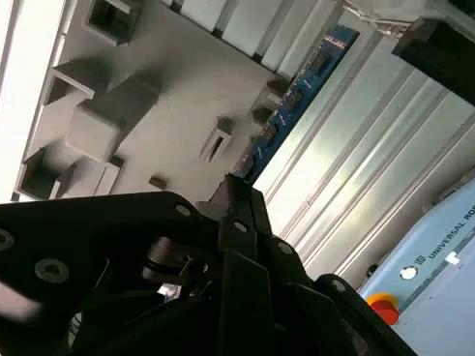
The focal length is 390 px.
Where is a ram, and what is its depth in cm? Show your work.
Location: (302, 86)
Edges: (243, 177), (346, 28)
Size in the image = √((346 − 243)² + (177 − 28)²) = 181 px
True size ≈ 7.2 cm
Distance from the camera = focal length × true size ÷ size in the image = 390 × 7.2 ÷ 181 = 15.5 cm
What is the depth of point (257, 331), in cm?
8.0
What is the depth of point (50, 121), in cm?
36.0
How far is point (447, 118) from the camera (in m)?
0.339
